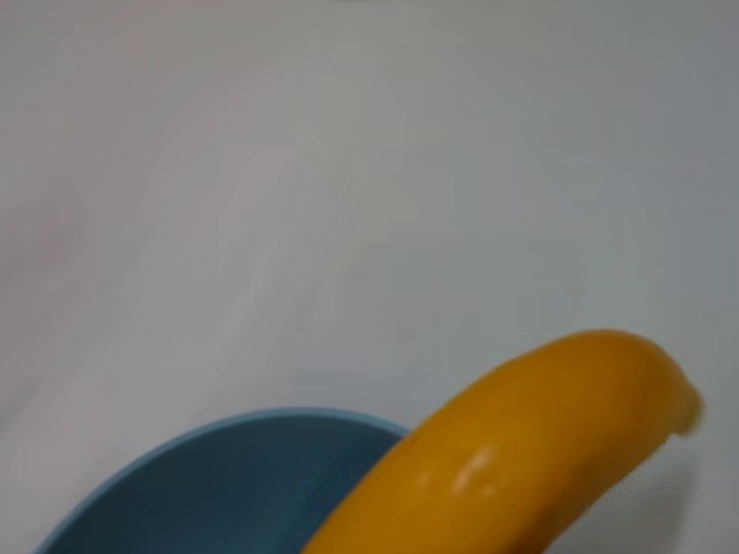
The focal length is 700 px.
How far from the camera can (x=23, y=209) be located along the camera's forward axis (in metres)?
0.458

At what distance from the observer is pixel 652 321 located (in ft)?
0.937

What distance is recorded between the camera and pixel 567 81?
39.8 centimetres

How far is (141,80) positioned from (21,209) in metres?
0.137

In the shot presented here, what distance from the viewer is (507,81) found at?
41.2 centimetres

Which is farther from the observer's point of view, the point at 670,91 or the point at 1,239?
the point at 1,239

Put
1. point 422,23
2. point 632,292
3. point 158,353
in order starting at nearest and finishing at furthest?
point 632,292, point 158,353, point 422,23

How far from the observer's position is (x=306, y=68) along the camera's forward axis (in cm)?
48.0

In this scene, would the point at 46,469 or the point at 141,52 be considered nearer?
the point at 46,469

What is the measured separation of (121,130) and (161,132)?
0.035 m

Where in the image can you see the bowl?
[218,485]

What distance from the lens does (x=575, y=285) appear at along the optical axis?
30.6cm

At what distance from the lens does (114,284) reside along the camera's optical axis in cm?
38.7

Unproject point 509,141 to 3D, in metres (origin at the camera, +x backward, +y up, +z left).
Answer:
(-0.378, 0.074, -0.072)

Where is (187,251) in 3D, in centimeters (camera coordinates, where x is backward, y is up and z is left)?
(-38.9, 1.5, 10.5)

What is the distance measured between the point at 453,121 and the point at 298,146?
0.313 feet

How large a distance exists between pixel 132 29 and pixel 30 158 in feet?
0.512

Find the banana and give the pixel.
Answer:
(520, 450)

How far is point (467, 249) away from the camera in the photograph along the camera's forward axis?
33.6 cm
